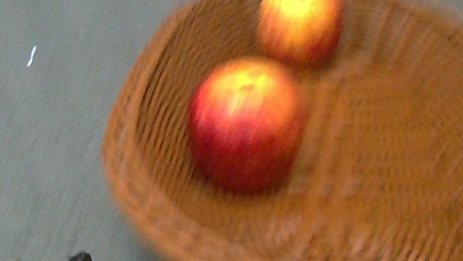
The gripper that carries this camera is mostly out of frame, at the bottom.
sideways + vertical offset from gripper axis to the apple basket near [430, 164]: 11.6 centimeters to the right and 8.0 centimeters down.
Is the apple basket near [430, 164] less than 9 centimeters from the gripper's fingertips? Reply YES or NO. NO.
